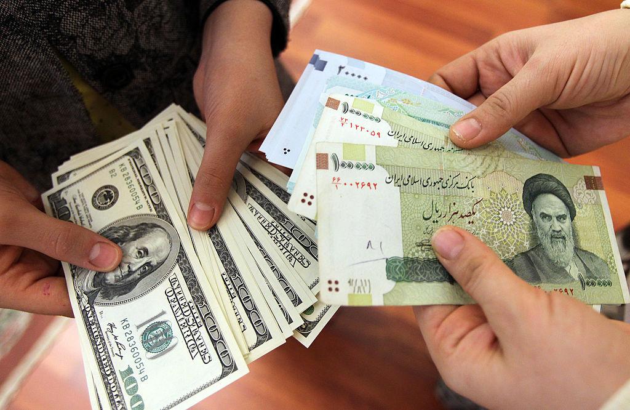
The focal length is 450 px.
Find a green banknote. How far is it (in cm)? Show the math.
Position in the image: (371, 132)
Edge pixels: (306, 154), (498, 141)
Apparent size = √((498 - 306)² + (154 - 141)²) = 192 px
Real size ≈ 9.7 cm
Depth = focal length · real size / apparent size = 450 · 9.7 / 192 = 22.7 cm
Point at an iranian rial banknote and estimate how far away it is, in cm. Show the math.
Position in the image: (348, 70)
Edge pixels: (280, 112), (550, 153)
Apparent size = √((550 - 280)² + (153 - 112)²) = 273 px
Real size ≈ 15.5 cm
Depth = focal length · real size / apparent size = 450 · 15.5 / 273 = 25.5 cm
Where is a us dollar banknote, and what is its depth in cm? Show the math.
Position in the image: (144, 292)
Edge pixels: (103, 160), (180, 406)
Apparent size = √((180 - 103)² + (406 - 160)²) = 258 px
Real size ≈ 13.7 cm
Depth = focal length · real size / apparent size = 450 · 13.7 / 258 = 23.9 cm
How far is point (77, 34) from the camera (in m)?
0.237
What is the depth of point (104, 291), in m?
0.242
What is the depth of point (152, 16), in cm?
25.6
